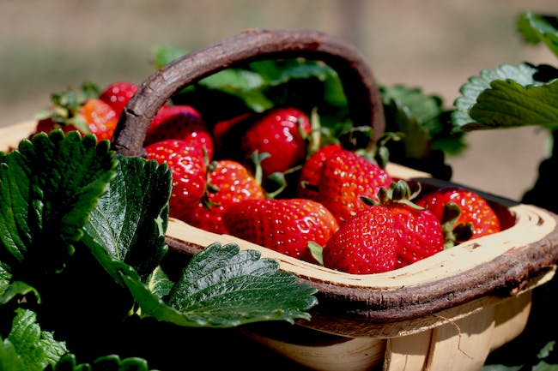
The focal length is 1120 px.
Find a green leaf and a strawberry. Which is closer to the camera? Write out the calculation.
Green leaf: pixel (227, 291), depth ≈ 37.8 cm
Strawberry: pixel (385, 235), depth ≈ 41.7 cm
Depths: 37.8 < 41.7
Answer: green leaf
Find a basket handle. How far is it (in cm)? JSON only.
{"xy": [248, 52], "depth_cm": 46.4}
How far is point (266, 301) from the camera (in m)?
0.367
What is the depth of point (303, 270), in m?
0.389
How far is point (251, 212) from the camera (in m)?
0.444
